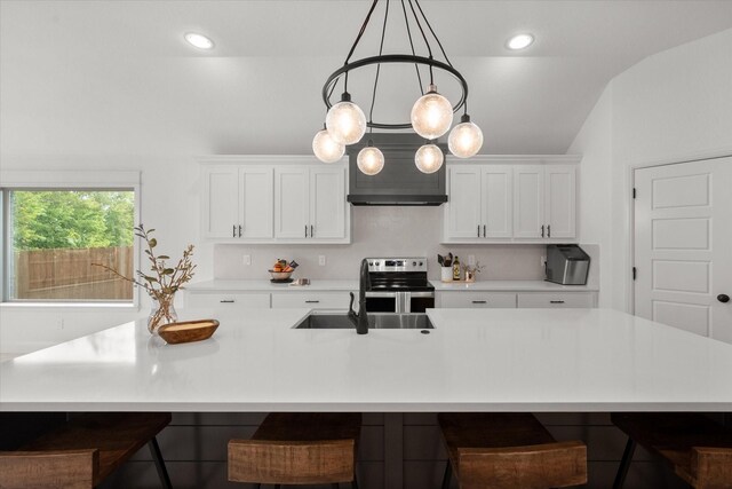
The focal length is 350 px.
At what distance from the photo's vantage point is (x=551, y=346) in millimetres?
1466

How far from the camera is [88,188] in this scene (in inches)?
157

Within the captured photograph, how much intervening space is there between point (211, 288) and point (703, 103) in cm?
440

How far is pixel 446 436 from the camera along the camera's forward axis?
49.3 inches

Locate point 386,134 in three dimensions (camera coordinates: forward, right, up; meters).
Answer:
(3.48, 0.20, 1.10)

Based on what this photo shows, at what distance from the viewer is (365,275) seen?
5.57ft

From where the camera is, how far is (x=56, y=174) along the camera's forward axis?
388 cm

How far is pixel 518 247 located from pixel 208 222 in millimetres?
3401

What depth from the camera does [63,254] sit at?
13.4ft

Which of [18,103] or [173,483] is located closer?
[173,483]

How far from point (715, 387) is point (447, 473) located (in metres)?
0.89

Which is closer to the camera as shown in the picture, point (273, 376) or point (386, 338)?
point (273, 376)

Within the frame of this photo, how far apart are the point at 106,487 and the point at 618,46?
4291 mm

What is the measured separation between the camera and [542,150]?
12.7 feet

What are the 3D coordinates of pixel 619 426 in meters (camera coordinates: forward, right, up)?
(1.35, 0.99, -0.71)

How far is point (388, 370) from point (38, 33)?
3611 millimetres

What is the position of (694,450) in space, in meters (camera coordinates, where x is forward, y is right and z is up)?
(0.98, 0.93, -0.58)

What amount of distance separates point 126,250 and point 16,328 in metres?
1.50

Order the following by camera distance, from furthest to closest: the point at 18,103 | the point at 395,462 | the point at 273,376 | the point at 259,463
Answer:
the point at 18,103 → the point at 395,462 → the point at 273,376 → the point at 259,463

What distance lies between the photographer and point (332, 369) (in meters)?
1.22

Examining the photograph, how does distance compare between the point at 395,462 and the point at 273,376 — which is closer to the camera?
the point at 273,376

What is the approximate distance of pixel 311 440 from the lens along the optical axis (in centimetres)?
121

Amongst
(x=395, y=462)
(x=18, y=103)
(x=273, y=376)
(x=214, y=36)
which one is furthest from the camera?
(x=18, y=103)
